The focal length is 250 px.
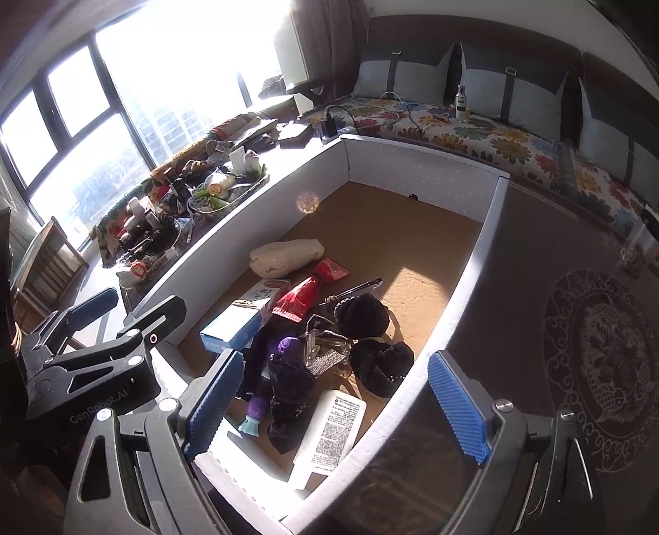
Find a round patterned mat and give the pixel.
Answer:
[605, 371]

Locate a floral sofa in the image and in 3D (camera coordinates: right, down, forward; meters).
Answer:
[473,132], at (0.537, -0.579, 0.740)

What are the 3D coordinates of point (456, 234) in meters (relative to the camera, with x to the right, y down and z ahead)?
(0.186, -0.073, 0.350)

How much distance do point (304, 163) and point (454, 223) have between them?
10.15 inches

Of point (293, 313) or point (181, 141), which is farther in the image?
point (181, 141)

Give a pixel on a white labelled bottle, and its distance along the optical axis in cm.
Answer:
(333, 436), 20.1 cm

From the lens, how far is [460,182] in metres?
0.334

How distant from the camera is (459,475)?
0.577 ft

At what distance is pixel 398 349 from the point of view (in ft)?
0.765

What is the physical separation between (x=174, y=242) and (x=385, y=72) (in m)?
1.335

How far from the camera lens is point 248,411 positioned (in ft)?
0.763

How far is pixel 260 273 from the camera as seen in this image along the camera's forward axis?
32.6 cm

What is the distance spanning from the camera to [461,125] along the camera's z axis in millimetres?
785

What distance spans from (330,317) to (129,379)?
23.9cm

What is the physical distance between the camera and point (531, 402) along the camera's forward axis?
0.198 meters

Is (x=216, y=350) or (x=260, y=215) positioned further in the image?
(x=260, y=215)

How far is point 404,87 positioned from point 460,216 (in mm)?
1125

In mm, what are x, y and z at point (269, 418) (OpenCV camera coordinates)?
(-68, 143, 235)

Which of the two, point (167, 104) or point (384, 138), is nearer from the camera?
point (384, 138)

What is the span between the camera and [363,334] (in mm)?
252
